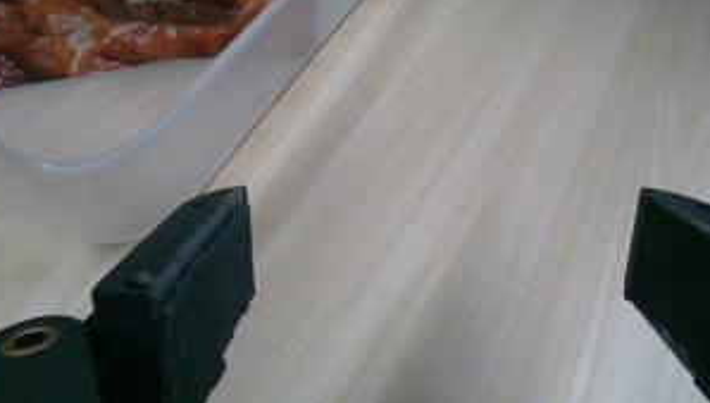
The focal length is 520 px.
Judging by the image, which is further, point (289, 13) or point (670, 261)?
point (289, 13)

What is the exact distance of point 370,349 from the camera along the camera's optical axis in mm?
153

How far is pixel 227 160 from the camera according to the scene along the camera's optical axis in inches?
7.43

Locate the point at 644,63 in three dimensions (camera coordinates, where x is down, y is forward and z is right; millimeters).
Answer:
(-64, 227, 134)

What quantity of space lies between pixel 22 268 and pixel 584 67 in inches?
8.92

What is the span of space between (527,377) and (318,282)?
69 mm

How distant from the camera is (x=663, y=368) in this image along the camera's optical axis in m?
0.151

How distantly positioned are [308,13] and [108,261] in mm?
104

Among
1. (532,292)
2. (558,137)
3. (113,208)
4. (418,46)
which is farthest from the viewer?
(418,46)

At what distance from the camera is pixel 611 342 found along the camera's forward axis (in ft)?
0.508

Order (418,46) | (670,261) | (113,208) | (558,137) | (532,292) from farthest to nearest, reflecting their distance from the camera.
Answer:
(418,46), (558,137), (532,292), (113,208), (670,261)

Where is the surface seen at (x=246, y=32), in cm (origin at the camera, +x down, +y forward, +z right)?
(-4.8, 14.9, -3.1)

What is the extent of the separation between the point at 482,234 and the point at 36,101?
0.170 m

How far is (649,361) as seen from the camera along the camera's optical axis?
152 mm

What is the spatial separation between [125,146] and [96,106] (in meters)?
0.086

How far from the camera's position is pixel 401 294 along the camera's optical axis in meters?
0.162

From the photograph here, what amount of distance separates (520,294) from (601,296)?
2.7cm

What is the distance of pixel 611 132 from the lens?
0.203 metres

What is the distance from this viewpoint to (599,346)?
154 millimetres

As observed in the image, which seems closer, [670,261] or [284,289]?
[670,261]

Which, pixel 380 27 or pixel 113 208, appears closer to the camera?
pixel 113 208

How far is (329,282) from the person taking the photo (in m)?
0.164

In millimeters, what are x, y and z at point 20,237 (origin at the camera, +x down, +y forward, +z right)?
(11, 168, -103)
